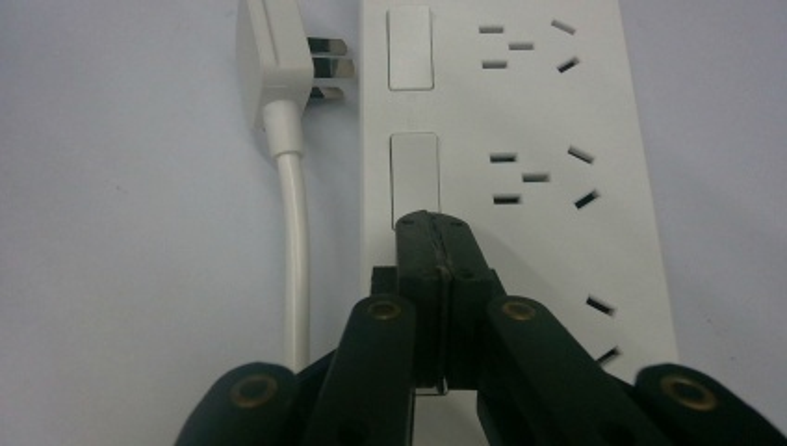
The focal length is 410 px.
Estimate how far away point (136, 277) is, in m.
0.14
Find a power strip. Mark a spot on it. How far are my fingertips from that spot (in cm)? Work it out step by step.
Where the fingertips would meet: pixel (424, 246), depth ≈ 11.2 cm
Power strip: pixel (503, 140), depth ≈ 12.1 cm
Forward = object depth - fingertip depth = 12.1 - 11.2 = 0.9 cm
Right of the fingertips ≈ 2.4 cm
Down from the fingertips ≈ -3.1 cm
Straight-line distance = sqrt(forward^2 + right^2 + down^2) = sqrt(0.9^2 + 2.4^2 + (-3.1)^2) = 4.0 cm
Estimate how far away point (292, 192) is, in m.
0.12
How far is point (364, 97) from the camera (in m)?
0.13
